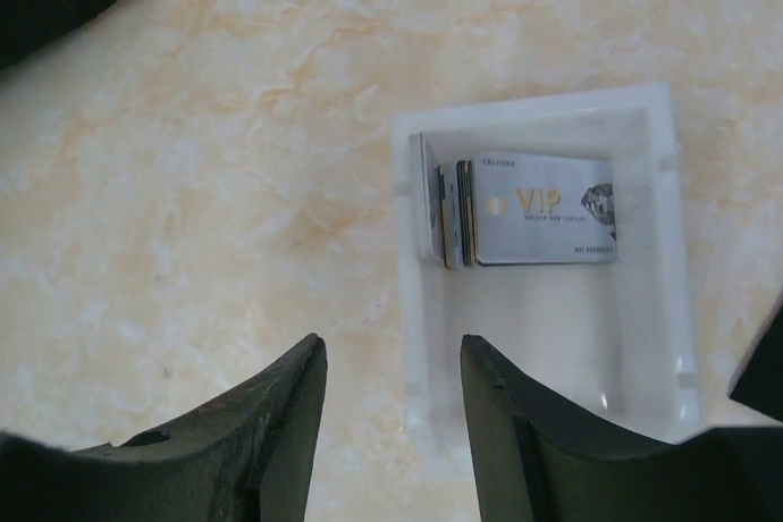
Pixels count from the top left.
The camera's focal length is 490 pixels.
I'm about to grab the silvery credit card seen at column 542, row 195. How wide is it? 5.5 cm
Tell me the distance from the camera to the silvery credit card seen at column 542, row 195. 25.3 cm
